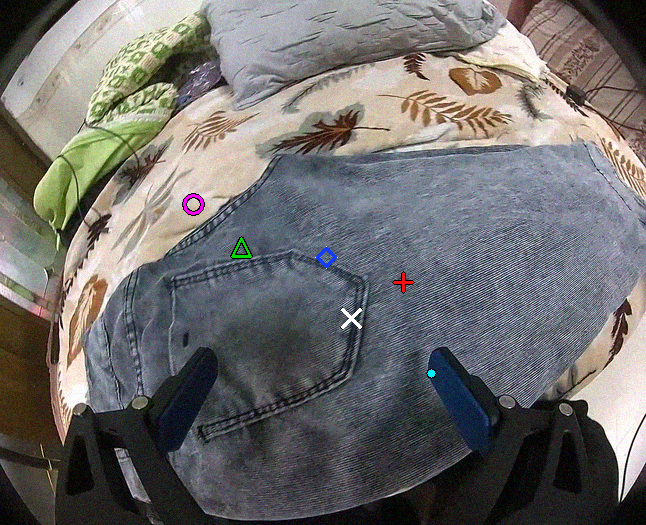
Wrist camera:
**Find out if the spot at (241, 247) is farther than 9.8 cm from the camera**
Yep

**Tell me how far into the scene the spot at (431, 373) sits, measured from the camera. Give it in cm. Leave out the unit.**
9.8

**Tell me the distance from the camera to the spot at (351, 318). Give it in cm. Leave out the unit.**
13.3

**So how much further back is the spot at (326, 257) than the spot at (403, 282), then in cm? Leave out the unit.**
2.5

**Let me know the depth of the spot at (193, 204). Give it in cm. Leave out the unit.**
24.5

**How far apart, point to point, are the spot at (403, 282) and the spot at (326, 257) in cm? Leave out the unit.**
5.3

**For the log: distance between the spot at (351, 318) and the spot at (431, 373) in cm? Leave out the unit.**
5.2

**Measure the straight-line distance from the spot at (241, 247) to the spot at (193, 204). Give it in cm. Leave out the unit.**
12.8

